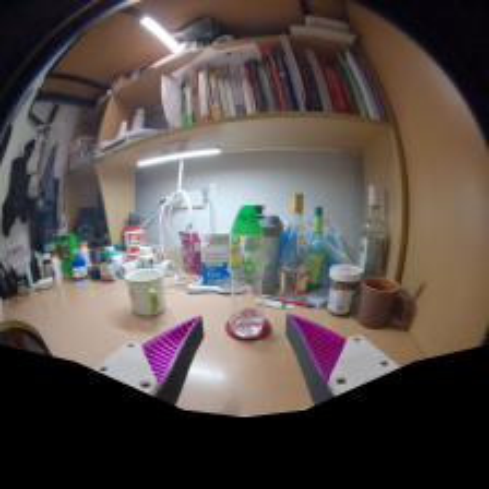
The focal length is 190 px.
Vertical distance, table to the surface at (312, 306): 0.0 cm
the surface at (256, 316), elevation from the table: 5.3 cm
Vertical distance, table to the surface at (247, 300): 8.4 cm
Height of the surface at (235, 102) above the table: 53.9 cm
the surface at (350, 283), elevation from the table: 8.3 cm
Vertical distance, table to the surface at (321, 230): 18.2 cm
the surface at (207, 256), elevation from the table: 9.3 cm
